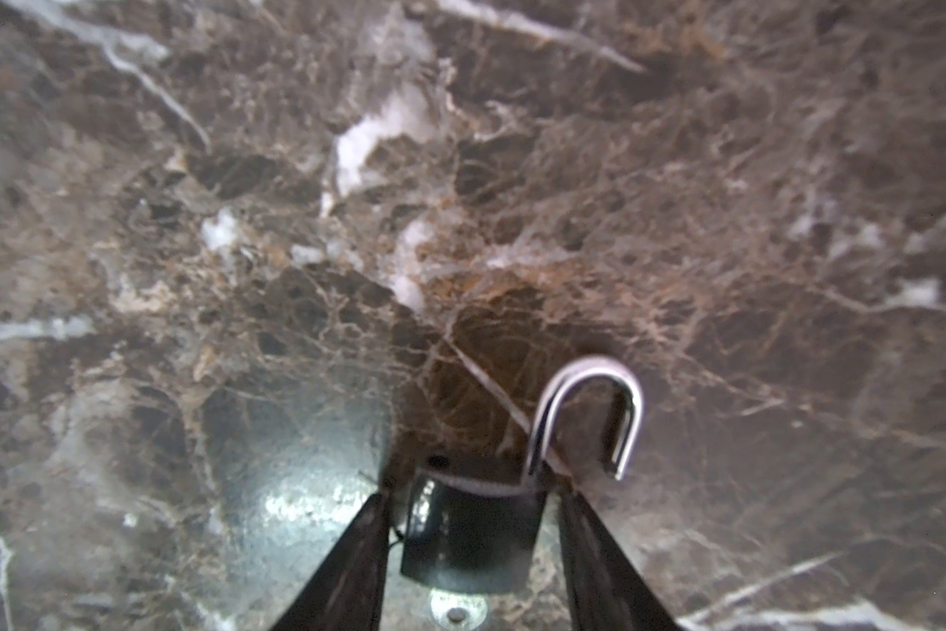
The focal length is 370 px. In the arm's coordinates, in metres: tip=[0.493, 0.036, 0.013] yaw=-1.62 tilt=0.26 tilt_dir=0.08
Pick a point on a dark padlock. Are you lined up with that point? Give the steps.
Dark padlock: pixel (473, 537)
Where the gripper would land: (468, 514)
Gap right in the image ≈ 0.002 m
Gap up in the image ≈ 0.004 m
Image right, in the arm's axes = (cos(yaw), sin(yaw)) = (cos(-1.62), sin(-1.62)) = (-0.049, -0.999)
Image up, in the arm's axes = (-sin(yaw), cos(yaw)) = (0.999, -0.049)
Move = gap right × image right + gap up × image up = 0.002 × (-0.049, -0.999) + 0.004 × (0.999, -0.049) = (0.004, -0.002) m
Target = tip + move = (0.493, 0.036) + (0.004, -0.002) = (0.497, 0.034) m
Length of the move = √(0.004² + (-0.002)²) = 0.004 m
Lined up (within 0.02 m)? 0.004 < 0.02, so yes
